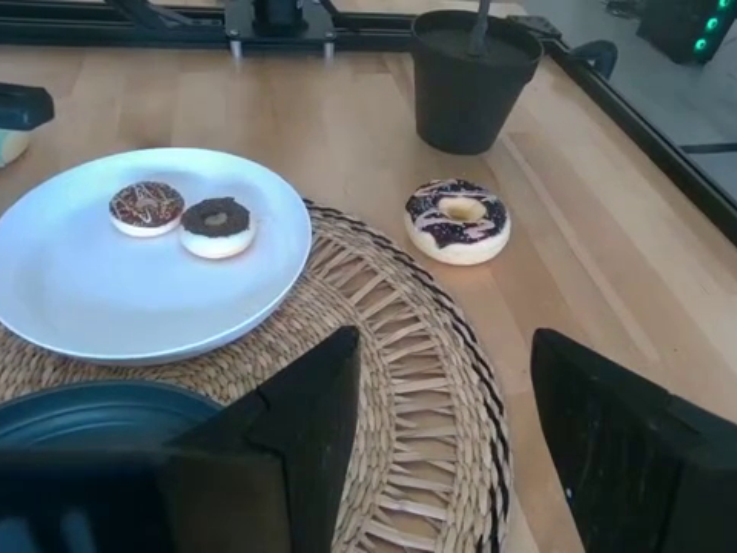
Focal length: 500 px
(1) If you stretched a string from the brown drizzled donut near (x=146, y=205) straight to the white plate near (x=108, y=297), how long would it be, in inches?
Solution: 2.9 in.
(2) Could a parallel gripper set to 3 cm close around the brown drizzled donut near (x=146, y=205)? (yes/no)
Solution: No.
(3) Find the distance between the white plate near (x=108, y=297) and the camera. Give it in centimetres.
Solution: 31.2 cm.
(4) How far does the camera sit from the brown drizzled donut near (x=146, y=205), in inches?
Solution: 13.7 in.
